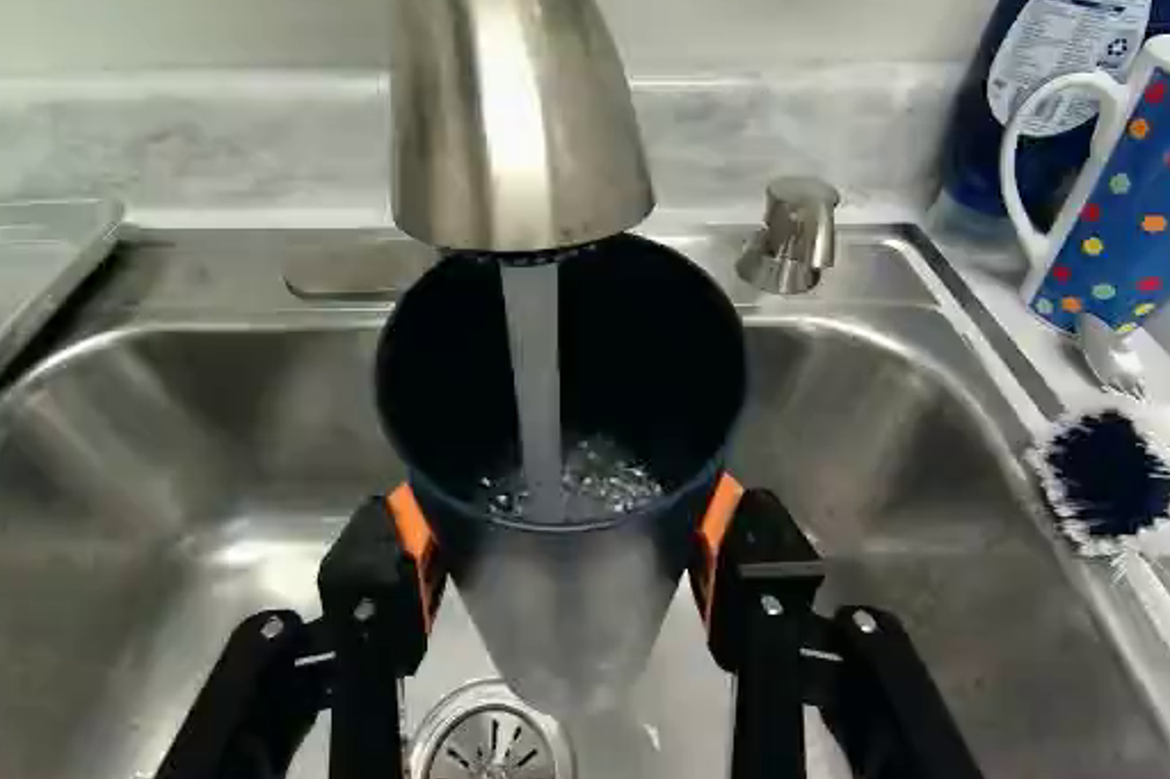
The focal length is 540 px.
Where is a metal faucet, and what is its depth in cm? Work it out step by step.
Location: (782, 259)
Edges: (764, 224), (832, 252)
Size in pixels = sqrt((832 - 764)^2 + (252 - 224)^2) = 74 px
Physical size ≈ 4.3 cm
Distance from the camera = focal length * physical size / size in pixels = 540 * 4.3 / 74 = 31.4 cm
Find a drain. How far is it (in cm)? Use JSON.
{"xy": [492, 761], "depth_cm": 36.7}
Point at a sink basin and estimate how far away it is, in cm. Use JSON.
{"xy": [17, 645], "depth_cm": 28.6}
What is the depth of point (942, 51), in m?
0.357
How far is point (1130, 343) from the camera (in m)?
0.307
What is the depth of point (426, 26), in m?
0.100
